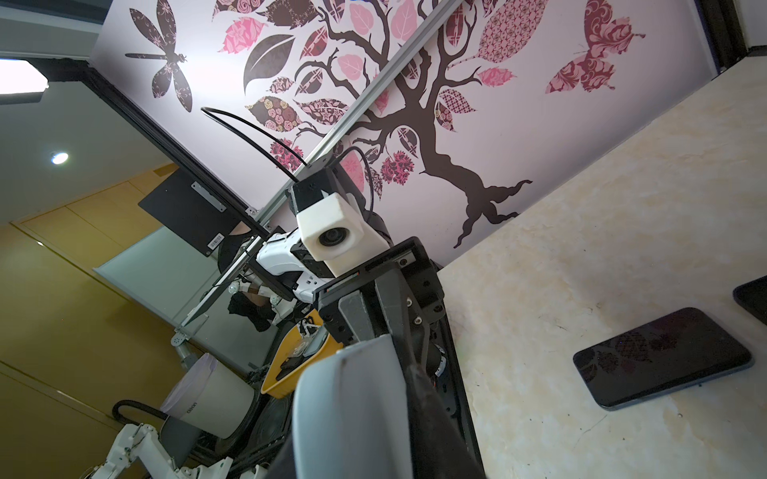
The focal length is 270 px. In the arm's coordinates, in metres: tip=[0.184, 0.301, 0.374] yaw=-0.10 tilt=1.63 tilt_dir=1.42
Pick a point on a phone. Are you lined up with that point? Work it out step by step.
Phone: at (680, 350)
Spot straight below the gripper: below the picture
Offset right in the picture ≈ 0.168 m
Offset up in the picture ≈ 0.162 m
Picture right, in the arm's axes = (cos(yaw), sin(yaw)) = (cos(-0.10), sin(-0.10)) = (0.995, -0.100)
Picture up, in the arm's axes = (-sin(yaw), cos(yaw)) = (0.100, 0.995)
Move = offset right * picture right + offset up * picture up = 0.168 * (0.995, -0.100) + 0.162 * (0.100, 0.995) = (0.183, 0.144) m
Goal = tip + move = (0.184, 0.301) + (0.183, 0.144) = (0.367, 0.445) m
Distance to move = sqrt(0.183^2 + 0.144^2) = 0.233 m
Lined up (within 0.02 m)? 0.233 >= 0.02, so no
